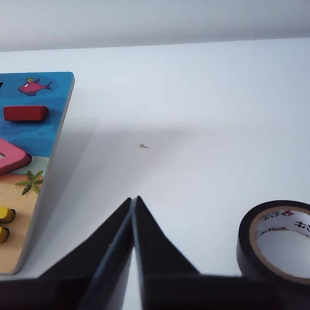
The distance of point (98, 112) from the black tape roll seen at (296, 248) is about 25.6 cm.
The estimated depth of the black tape roll seen at (296, 248) from the camera is 19.4 cm.
The range from the camera to point (249, 142) is 28.7 cm.
Comparing point (36, 264) with point (98, 112), the object at greater depth is point (98, 112).
The distance between the lens and point (19, 77) is 28.1 cm.
